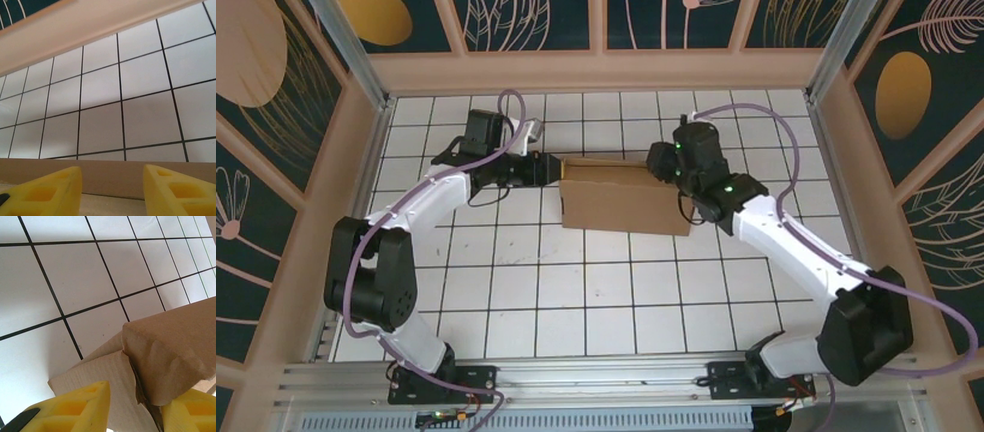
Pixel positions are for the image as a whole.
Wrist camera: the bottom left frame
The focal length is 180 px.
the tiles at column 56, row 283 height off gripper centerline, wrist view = up 0.018 m
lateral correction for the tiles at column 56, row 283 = left
